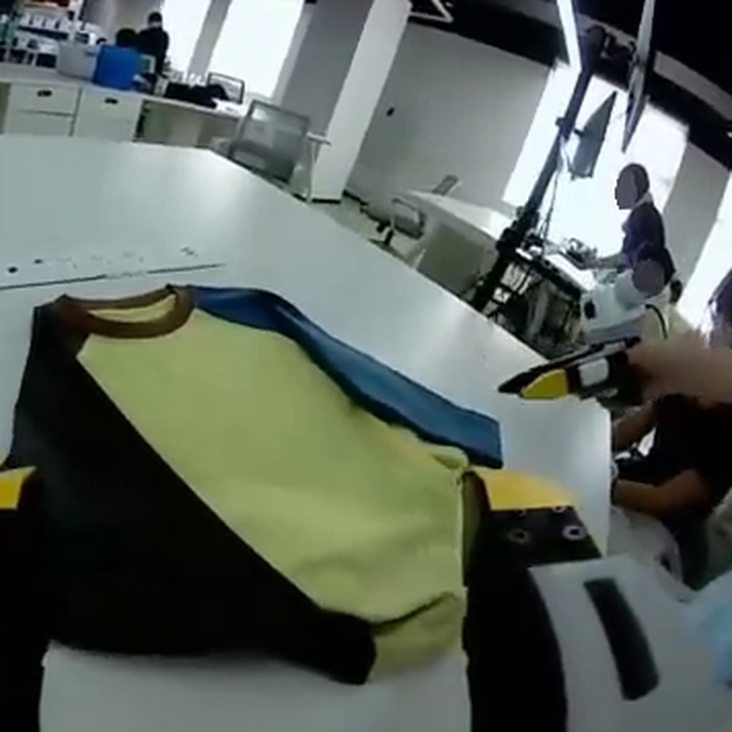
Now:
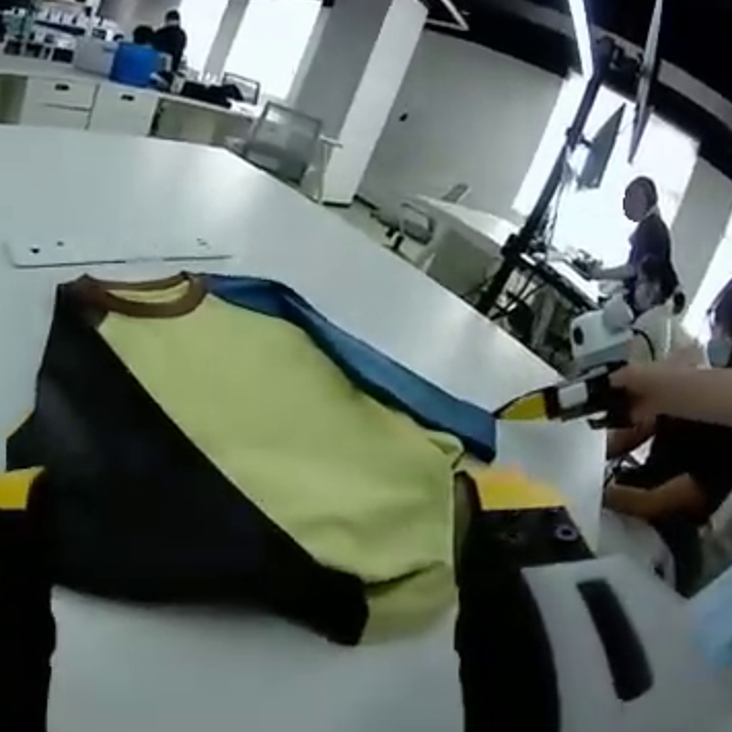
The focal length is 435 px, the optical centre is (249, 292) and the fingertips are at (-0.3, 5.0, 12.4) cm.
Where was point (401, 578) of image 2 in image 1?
[408, 616]
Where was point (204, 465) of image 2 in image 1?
[195, 505]
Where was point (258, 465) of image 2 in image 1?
[252, 503]
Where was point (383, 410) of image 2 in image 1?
[383, 426]
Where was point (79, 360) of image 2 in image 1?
[55, 389]
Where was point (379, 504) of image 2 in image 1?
[382, 536]
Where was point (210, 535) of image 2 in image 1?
[203, 584]
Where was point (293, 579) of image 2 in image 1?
[294, 628]
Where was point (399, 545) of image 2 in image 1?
[405, 580]
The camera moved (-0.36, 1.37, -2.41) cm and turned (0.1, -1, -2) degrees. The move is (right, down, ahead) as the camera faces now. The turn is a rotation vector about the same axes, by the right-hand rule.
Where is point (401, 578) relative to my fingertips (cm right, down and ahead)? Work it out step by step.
Match in image 1: (408, 616)
Lens distortion: too large to triangulate
Depth by eye ≈ 19.6 cm
Right of the camera ≈ 8.7 cm
Down from the camera ≈ 16.3 cm
From the fingertips = (right, down, depth) - fingertips = (8.7, 16.3, 19.6) - (-0.3, 5.0, 12.4) = (9.0, 11.3, 7.2) cm
Would closing now pinch that exact spot? no
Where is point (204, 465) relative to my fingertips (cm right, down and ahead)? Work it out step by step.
Match in image 1: (195, 505)
Lens distortion: too large to triangulate
Depth by eye ≈ 23.8 cm
Right of the camera ≈ -2.6 cm
Down from the camera ≈ 10.1 cm
From the fingertips = (right, down, depth) - fingertips = (-2.6, 10.1, 23.8) - (-0.3, 5.0, 12.4) = (-2.3, 5.1, 11.4) cm
Would closing now pinch that exact spot? no
